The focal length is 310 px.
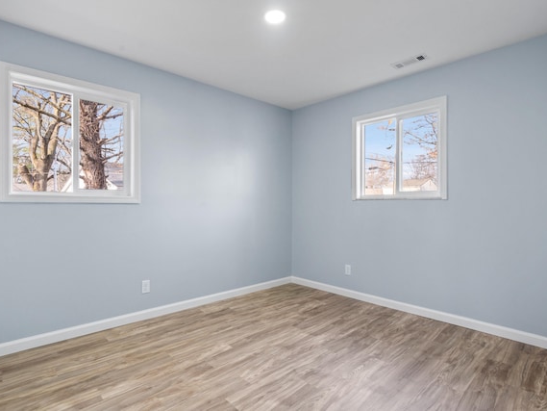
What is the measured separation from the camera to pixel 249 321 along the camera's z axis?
3182mm

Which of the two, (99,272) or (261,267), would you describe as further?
(261,267)

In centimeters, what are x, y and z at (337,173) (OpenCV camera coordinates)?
(88, -43, 421)

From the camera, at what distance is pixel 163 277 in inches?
132

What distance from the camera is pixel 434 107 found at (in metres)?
3.33

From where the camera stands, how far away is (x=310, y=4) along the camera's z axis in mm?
2239

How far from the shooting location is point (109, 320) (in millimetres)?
2929

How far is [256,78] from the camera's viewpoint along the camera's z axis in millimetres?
3580

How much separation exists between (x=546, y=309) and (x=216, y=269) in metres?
3.25

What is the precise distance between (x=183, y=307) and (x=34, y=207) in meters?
1.79

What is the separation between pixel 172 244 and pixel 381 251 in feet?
8.11

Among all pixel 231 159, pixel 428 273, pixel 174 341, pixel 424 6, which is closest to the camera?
pixel 424 6

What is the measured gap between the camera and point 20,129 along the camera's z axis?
256 centimetres

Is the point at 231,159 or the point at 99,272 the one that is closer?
the point at 99,272

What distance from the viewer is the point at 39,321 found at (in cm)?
254

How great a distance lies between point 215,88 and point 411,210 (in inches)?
109

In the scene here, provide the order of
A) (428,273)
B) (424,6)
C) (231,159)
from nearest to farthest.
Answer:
(424,6), (428,273), (231,159)

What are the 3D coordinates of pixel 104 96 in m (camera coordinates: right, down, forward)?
(-1.66, -1.06, 2.96)

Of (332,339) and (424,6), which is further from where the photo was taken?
(332,339)

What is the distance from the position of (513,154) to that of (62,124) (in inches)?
163

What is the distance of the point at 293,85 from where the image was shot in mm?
3784

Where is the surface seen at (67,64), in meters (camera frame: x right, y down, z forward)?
(-1.84, -1.27, 2.69)

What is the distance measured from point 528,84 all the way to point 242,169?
3072mm
